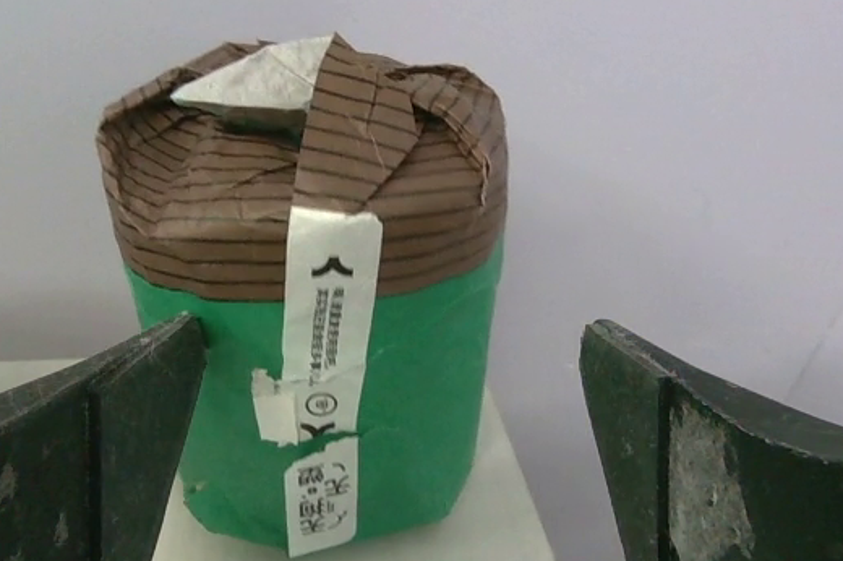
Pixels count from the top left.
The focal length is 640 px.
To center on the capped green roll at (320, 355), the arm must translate left.
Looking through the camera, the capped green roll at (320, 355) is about six inches away.
